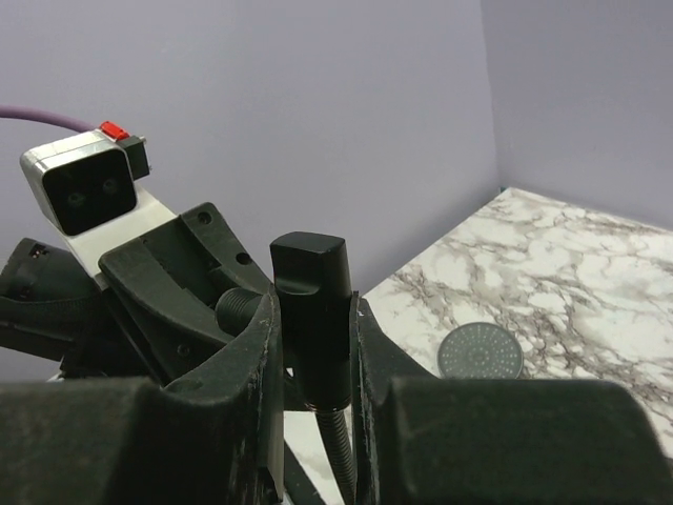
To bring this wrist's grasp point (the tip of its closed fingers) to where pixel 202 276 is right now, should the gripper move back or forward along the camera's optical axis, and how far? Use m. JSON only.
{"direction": "forward", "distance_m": 0.078}

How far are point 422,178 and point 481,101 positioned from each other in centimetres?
20.5

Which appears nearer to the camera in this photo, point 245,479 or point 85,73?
point 245,479

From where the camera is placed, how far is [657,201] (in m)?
0.702

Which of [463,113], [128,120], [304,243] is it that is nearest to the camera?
[304,243]

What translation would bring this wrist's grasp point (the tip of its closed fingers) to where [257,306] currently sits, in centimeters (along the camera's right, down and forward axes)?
(-2.6, 0.1, 1.3)

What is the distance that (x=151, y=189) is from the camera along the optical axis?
56.0 centimetres

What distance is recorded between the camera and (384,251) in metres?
0.843

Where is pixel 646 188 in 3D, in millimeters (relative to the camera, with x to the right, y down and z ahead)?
(531, -114, 705)

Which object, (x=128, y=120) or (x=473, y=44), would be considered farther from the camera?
(x=473, y=44)

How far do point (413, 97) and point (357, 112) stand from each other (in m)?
0.126

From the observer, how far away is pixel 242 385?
7.6 centimetres

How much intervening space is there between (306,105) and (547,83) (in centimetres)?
44.8

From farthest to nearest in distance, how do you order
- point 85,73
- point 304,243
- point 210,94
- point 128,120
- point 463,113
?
1. point 463,113
2. point 210,94
3. point 128,120
4. point 85,73
5. point 304,243

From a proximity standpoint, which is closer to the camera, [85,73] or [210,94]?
[85,73]

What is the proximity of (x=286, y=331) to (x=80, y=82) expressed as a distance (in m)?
0.499

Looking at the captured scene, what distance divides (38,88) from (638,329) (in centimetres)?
82.7

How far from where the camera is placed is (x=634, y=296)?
62.2 centimetres

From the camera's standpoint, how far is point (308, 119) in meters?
0.647

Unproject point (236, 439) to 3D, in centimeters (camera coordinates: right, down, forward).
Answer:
(-1.7, 3.1, 6.8)

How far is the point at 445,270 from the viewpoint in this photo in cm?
79.0

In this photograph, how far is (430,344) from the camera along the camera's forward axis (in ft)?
2.193

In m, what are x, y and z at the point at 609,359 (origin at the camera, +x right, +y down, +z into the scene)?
(0.369, 0.143, 0.558)

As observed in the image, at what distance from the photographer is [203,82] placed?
21.52 inches

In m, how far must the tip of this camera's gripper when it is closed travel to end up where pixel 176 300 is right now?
0.086

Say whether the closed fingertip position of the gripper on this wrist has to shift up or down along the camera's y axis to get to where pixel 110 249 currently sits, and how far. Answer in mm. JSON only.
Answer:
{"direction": "up", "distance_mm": 22}

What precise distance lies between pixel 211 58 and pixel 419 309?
0.511 m
